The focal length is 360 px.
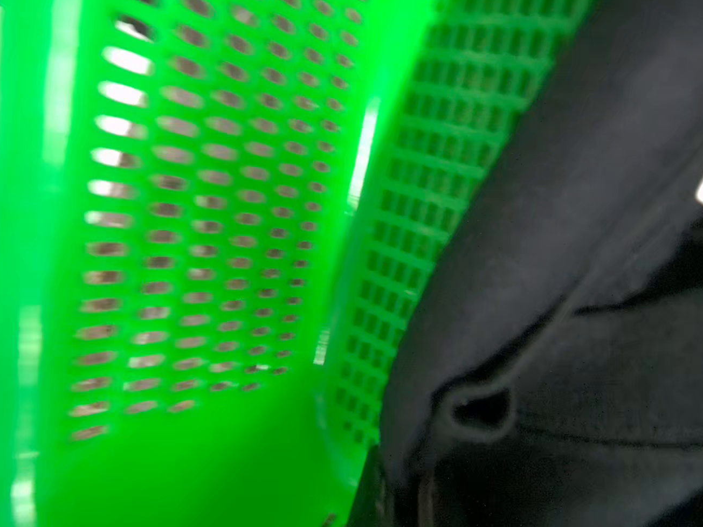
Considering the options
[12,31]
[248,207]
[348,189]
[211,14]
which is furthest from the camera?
[348,189]

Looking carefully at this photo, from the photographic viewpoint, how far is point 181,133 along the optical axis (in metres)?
0.116

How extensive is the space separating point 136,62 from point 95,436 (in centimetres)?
10.4

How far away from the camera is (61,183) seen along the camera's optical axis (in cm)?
10.1

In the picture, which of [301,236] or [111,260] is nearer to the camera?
[111,260]

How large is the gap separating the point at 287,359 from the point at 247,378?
0.017 metres

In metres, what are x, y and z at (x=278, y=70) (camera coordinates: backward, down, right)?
(-0.128, -0.061, -0.023)

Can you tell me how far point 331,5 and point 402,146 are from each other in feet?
0.171

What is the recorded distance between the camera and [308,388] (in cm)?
17.2

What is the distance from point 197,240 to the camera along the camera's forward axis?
0.420ft

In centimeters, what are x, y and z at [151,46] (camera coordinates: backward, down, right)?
(-10.4, -5.4, -5.1)

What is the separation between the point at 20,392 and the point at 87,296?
0.026m

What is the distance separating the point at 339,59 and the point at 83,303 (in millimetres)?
110

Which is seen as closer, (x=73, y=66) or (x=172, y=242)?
(x=73, y=66)

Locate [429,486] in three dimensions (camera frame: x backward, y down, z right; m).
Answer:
(-0.075, 0.044, 0.017)

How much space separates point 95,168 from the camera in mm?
105

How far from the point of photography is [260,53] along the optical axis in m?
0.123

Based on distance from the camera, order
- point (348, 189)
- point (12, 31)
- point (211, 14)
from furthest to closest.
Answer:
1. point (348, 189)
2. point (211, 14)
3. point (12, 31)

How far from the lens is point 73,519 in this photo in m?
0.120

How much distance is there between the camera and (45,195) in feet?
0.326

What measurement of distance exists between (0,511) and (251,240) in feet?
0.302

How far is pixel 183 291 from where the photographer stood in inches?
5.13
